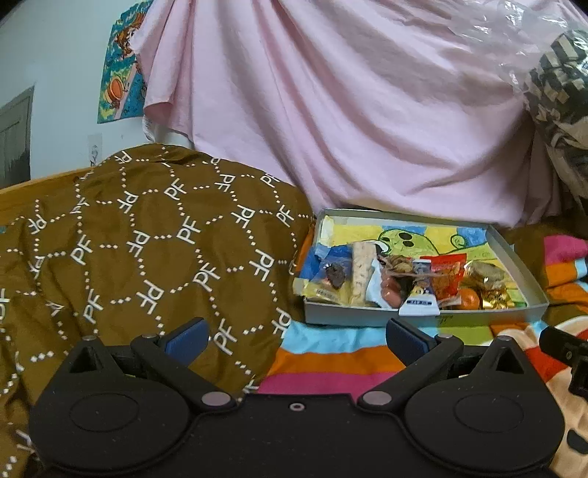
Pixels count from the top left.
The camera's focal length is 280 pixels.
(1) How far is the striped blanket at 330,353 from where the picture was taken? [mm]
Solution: 302
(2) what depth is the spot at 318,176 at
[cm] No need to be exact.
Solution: 49
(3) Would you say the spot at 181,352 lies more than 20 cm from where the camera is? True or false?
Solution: false
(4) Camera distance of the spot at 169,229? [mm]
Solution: 319
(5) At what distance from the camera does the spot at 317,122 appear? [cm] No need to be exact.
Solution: 46
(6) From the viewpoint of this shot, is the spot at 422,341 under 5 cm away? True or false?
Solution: false
